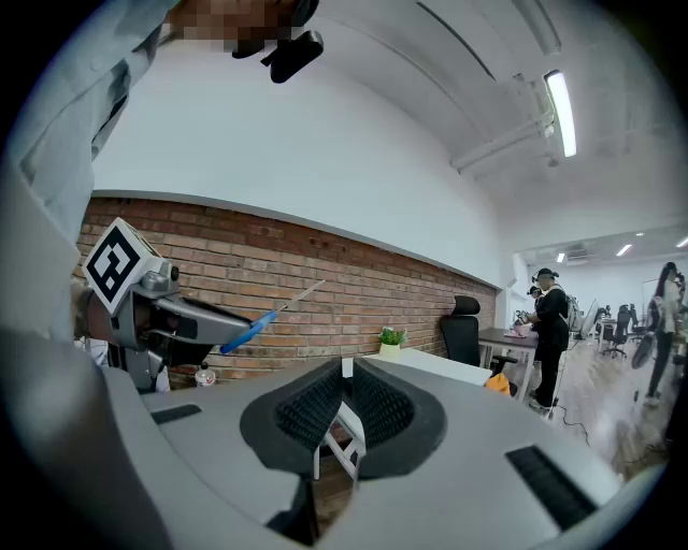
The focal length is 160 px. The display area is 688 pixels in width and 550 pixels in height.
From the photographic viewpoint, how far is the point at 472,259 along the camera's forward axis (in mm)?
1568

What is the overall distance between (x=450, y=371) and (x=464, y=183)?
237.4 cm

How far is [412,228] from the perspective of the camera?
1082 millimetres

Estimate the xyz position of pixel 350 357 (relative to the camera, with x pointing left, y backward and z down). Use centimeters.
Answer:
(-2.1, -93.4, 49.1)

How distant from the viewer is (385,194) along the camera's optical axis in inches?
39.20

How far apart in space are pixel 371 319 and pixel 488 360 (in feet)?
8.935

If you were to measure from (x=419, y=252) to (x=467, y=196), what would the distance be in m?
1.541

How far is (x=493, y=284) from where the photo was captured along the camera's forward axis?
1.944 m

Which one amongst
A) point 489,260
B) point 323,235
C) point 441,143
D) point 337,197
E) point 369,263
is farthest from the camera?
point 489,260

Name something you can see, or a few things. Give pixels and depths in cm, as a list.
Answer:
- scissors (260,324): 16.4 cm

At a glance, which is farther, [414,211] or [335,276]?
[414,211]

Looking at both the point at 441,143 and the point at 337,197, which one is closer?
the point at 337,197

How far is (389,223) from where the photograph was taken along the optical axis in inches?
38.60

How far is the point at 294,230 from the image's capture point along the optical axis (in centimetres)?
83.9

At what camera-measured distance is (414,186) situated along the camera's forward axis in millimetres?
1169

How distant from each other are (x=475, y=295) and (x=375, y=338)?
1752 millimetres

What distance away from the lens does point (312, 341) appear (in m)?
0.837

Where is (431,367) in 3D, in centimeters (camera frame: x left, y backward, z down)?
(-46.1, -76.7, 50.0)
